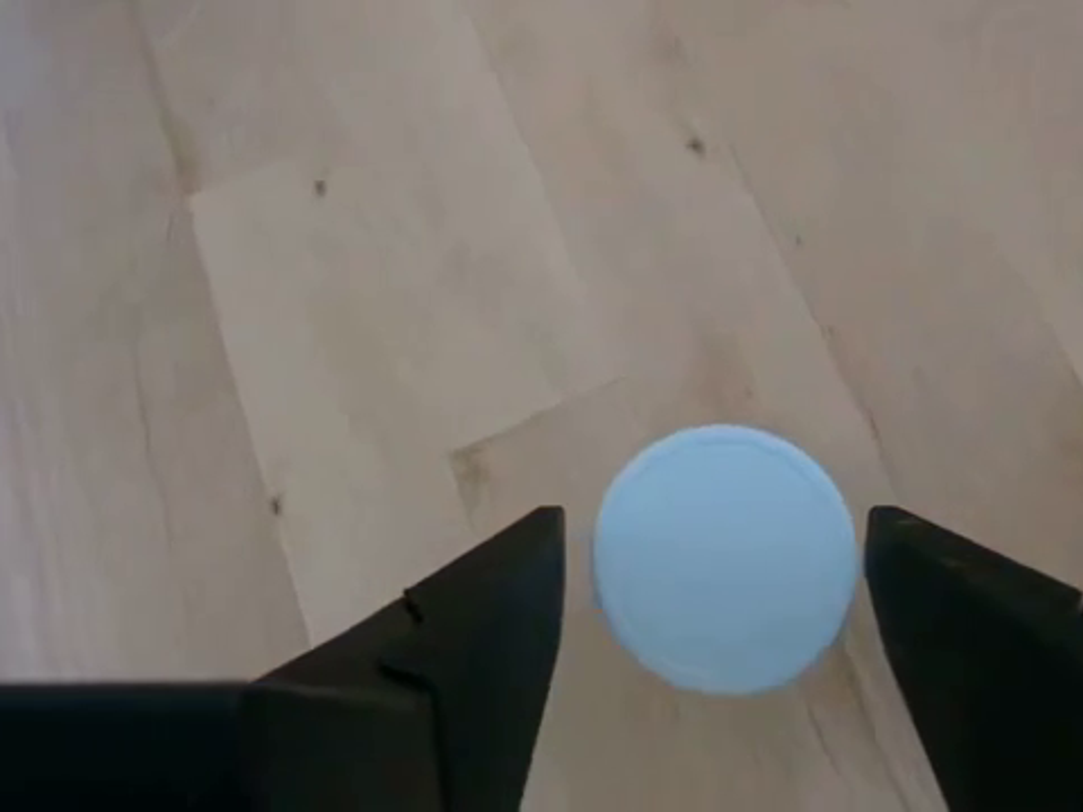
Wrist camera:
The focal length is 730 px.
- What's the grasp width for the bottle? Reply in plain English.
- About 3.6 cm.
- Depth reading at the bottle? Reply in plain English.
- About 9.8 cm.
